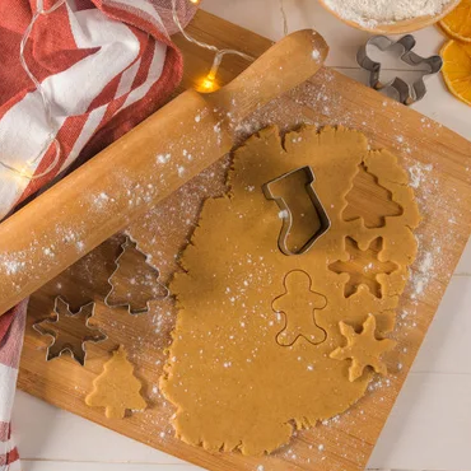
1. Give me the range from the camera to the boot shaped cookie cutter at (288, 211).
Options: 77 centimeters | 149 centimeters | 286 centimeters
77 centimeters
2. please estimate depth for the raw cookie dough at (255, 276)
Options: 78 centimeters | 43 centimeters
78 centimeters
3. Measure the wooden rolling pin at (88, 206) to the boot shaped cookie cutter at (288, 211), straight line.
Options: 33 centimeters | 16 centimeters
16 centimeters
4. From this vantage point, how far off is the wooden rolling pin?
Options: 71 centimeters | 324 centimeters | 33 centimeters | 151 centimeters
71 centimeters
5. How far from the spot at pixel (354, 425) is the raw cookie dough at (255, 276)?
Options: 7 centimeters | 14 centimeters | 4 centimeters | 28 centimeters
14 centimeters
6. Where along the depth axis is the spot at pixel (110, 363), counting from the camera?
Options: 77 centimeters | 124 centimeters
77 centimeters
